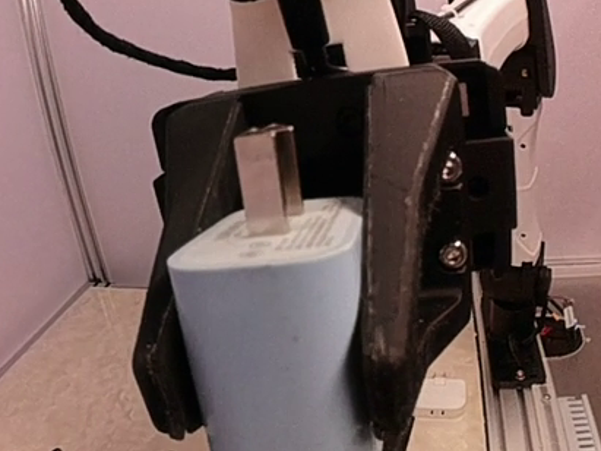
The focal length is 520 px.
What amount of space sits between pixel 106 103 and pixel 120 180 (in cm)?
15.3

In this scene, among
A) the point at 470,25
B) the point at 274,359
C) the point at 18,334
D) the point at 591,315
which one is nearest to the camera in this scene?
the point at 274,359

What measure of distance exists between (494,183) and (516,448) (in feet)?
1.559

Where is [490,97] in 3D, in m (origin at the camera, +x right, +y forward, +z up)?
(0.052, 0.132, 0.034)

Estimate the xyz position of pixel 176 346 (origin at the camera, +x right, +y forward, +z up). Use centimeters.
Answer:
(-1.8, 7.2, -1.8)

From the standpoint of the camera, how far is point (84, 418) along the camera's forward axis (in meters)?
0.616

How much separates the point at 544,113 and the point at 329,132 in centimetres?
73.2

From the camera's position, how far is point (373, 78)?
0.113 metres

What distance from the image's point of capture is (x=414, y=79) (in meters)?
0.110

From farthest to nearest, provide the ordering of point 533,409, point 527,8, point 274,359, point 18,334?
point 18,334
point 533,409
point 527,8
point 274,359

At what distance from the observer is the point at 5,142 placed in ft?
2.571

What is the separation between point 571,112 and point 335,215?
78.6cm

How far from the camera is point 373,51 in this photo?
0.462ft

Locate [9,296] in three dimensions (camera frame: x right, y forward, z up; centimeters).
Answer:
(-49.6, 78.2, -12.4)

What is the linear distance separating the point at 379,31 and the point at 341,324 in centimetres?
10.1

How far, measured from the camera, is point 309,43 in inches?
5.13

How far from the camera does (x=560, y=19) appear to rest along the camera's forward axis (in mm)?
668

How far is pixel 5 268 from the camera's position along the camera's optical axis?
30.54 inches

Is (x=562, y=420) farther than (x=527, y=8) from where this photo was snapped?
Yes

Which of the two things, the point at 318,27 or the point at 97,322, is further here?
the point at 97,322

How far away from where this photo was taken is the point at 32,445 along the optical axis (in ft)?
1.862

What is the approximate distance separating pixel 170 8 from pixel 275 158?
0.816 meters
